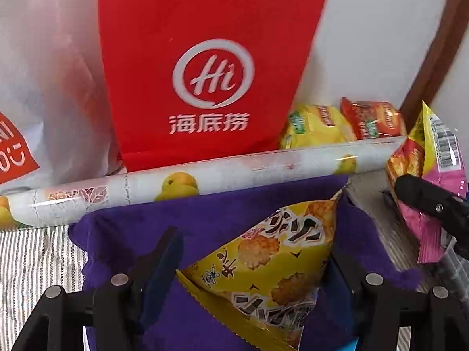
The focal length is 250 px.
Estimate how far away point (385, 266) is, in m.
0.254
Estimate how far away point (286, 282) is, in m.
0.082
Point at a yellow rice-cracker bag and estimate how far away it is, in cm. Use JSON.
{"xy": [274, 251], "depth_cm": 8.5}
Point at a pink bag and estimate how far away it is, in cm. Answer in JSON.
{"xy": [440, 167], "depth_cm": 11.9}
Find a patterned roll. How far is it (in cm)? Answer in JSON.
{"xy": [171, 187], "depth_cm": 26.0}
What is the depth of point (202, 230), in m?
0.280
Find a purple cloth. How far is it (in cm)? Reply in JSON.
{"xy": [210, 214], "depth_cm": 28.7}
